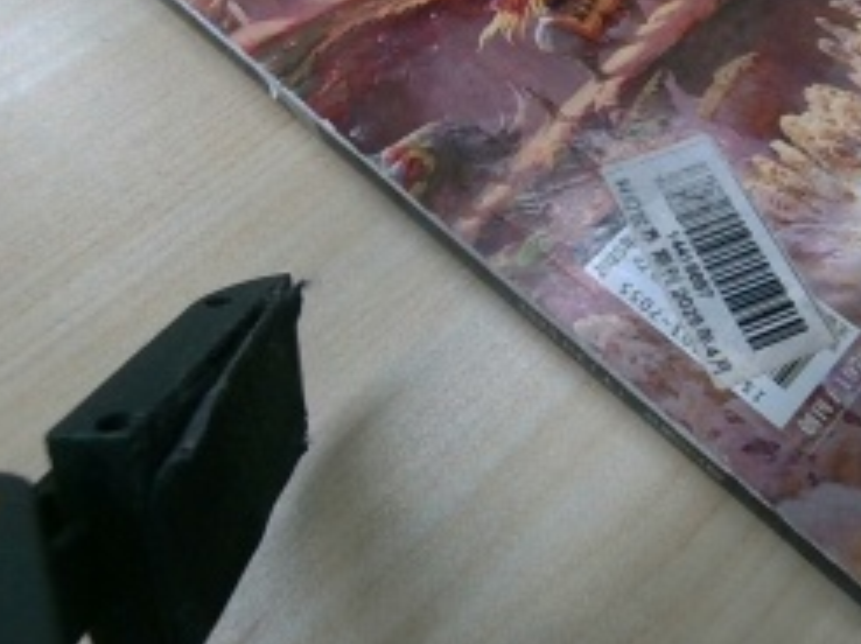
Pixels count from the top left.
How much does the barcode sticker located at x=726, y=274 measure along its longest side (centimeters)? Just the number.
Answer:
3.8
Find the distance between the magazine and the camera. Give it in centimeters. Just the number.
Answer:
12.6
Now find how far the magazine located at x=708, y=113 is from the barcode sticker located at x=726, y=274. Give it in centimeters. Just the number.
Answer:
3.0
